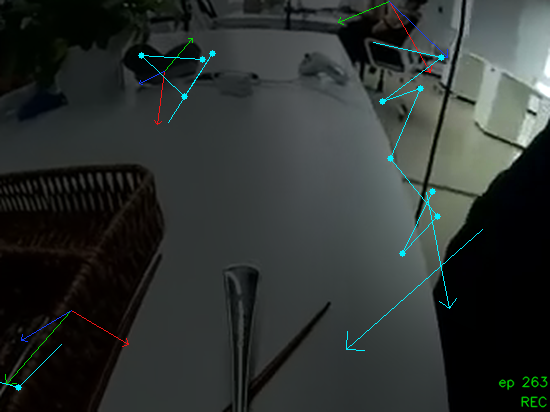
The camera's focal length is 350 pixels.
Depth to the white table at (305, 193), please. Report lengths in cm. 32.3 centimetres
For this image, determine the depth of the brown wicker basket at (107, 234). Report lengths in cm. 18.6 centimetres
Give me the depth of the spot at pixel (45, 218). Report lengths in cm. 27.9 centimetres
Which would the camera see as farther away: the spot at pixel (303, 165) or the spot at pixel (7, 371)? The spot at pixel (303, 165)
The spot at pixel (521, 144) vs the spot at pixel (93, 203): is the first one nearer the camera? Nope
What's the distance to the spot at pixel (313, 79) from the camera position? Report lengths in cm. 68.7 centimetres
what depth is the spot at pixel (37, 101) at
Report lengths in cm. 60.6 centimetres
